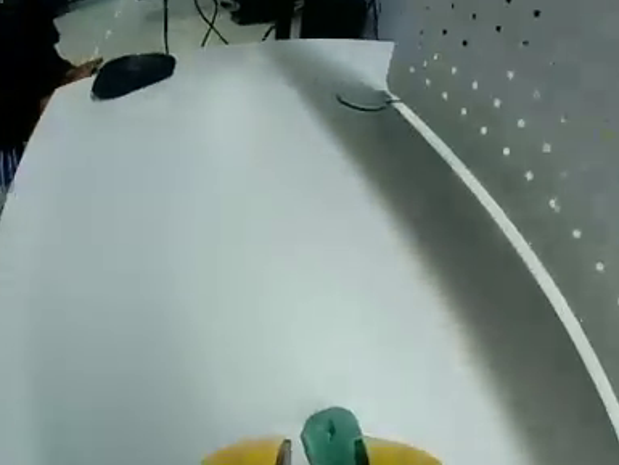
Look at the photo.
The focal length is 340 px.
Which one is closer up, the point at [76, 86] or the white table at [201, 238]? the white table at [201, 238]
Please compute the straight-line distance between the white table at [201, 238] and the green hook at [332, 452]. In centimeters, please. about 13.7 cm
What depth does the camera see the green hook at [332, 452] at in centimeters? about 11.8 cm
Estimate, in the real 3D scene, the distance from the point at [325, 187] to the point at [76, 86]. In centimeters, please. about 37.9 cm
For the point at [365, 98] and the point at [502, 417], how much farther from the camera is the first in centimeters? about 19.3 cm
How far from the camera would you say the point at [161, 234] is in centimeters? about 19.6 cm
